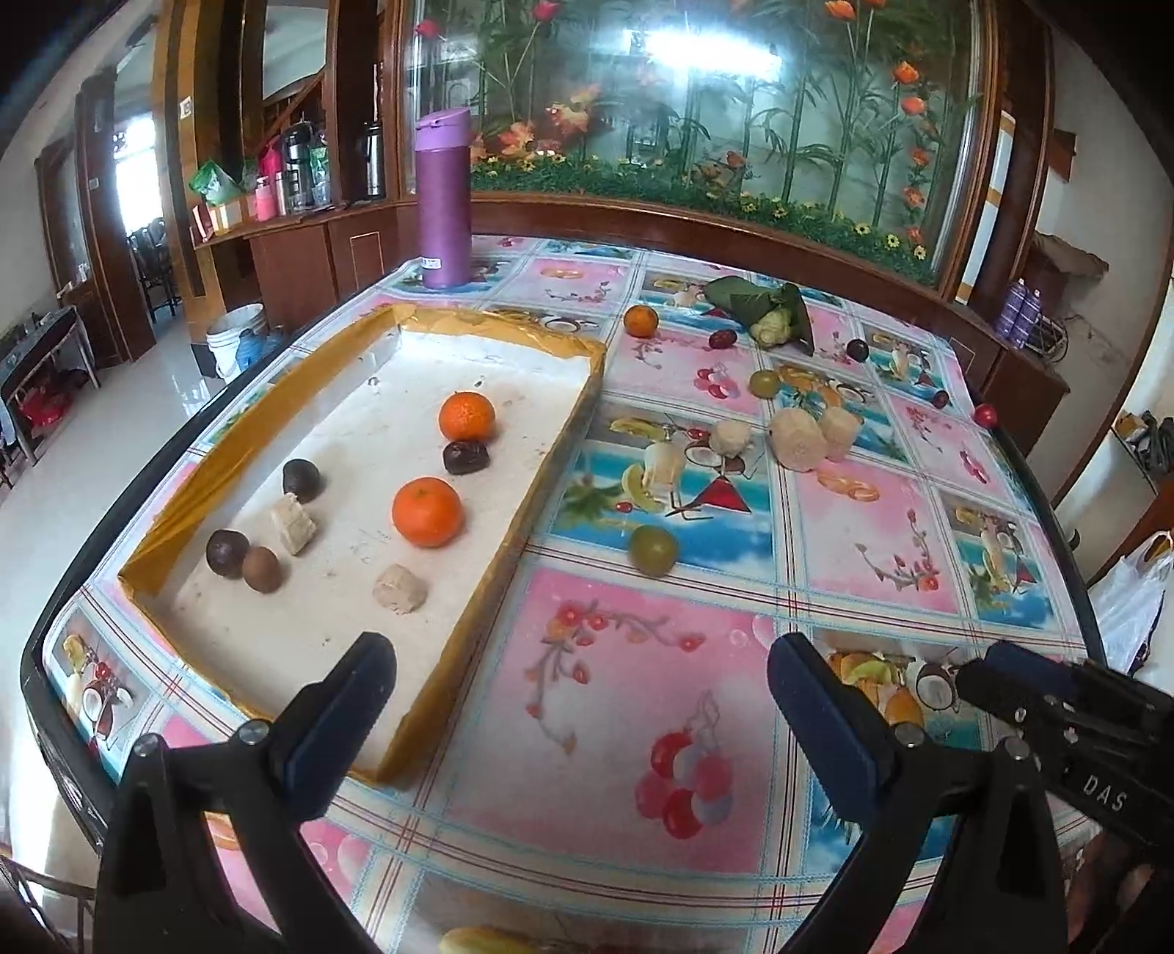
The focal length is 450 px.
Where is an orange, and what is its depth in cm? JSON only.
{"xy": [425, 508], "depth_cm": 20.4}
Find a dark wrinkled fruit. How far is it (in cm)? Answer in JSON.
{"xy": [462, 455], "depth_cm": 24.9}
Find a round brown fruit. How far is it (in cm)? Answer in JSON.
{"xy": [263, 568], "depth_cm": 18.1}
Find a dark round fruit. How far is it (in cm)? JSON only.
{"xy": [226, 548], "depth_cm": 18.2}
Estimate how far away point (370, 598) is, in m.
0.20
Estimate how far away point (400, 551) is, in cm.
21.6
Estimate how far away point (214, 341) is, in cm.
128.6
